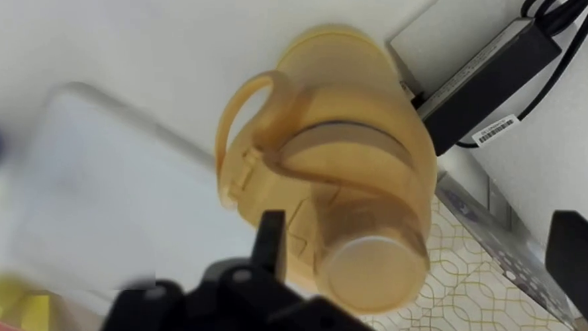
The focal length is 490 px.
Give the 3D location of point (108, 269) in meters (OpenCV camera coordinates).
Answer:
(-0.178, 0.101, 0.481)

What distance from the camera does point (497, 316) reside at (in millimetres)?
314

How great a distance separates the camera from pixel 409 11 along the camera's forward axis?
0.37 meters

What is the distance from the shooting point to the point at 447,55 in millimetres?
376

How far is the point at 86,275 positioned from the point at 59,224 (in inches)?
2.30

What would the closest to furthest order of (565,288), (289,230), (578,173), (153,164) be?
(565,288) → (289,230) → (578,173) → (153,164)

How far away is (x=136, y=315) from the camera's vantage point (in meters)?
0.10

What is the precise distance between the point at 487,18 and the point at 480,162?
11.3 centimetres

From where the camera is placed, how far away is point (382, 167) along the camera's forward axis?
0.574 feet

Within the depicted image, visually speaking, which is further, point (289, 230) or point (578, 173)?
point (578, 173)

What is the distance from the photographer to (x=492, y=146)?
378 millimetres

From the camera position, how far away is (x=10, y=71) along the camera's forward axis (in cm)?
41.5

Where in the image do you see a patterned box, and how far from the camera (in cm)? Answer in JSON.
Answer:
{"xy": [466, 278], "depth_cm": 32.0}

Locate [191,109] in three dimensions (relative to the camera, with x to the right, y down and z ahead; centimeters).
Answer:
(-8.6, -4.7, 41.8)

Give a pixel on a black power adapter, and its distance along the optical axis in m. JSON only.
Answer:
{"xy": [487, 79], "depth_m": 0.319}

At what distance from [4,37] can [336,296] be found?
1.222ft

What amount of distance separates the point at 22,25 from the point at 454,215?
361mm

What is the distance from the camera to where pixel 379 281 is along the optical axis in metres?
0.16

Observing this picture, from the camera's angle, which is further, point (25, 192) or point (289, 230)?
point (25, 192)
